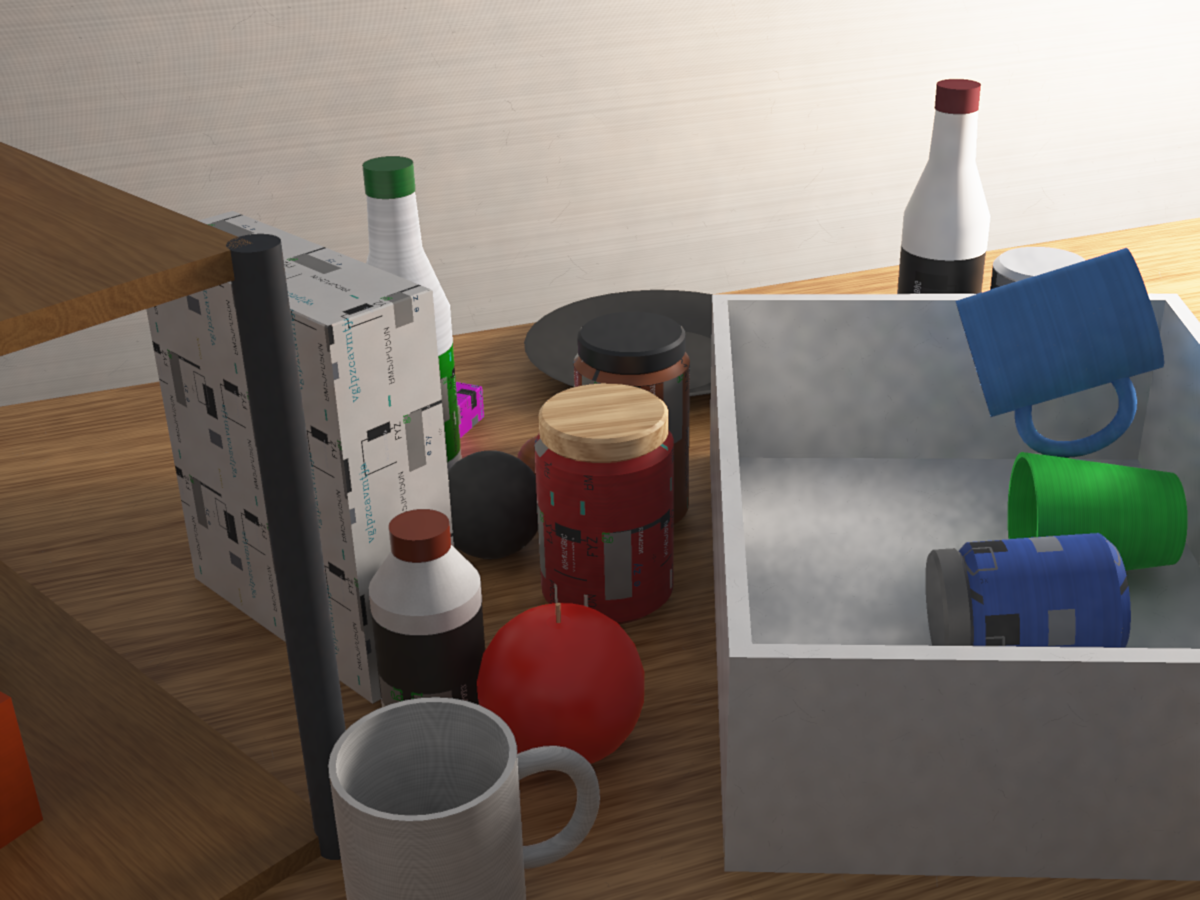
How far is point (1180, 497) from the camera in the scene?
82.4cm

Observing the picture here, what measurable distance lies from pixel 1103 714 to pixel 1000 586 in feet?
0.467

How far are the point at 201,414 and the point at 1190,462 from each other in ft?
1.927

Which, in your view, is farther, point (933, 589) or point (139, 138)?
point (139, 138)

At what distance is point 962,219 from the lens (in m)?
1.007

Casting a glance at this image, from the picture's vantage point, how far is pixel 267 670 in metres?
0.806

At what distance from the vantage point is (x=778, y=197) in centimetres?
141.1

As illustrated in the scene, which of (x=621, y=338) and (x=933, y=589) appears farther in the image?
(x=621, y=338)

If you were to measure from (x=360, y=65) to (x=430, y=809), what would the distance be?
752 millimetres

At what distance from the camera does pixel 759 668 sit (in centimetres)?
60.9

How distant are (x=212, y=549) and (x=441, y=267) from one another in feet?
1.732

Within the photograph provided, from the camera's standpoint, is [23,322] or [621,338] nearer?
[23,322]

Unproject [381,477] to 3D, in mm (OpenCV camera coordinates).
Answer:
(-109, 14, 728)

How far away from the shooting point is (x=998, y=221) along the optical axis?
1511 millimetres

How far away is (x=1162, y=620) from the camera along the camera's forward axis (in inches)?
32.43

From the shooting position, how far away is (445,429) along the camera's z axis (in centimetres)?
91.9

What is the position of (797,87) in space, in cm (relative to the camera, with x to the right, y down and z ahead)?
(18.5, -34.0, 136.6)
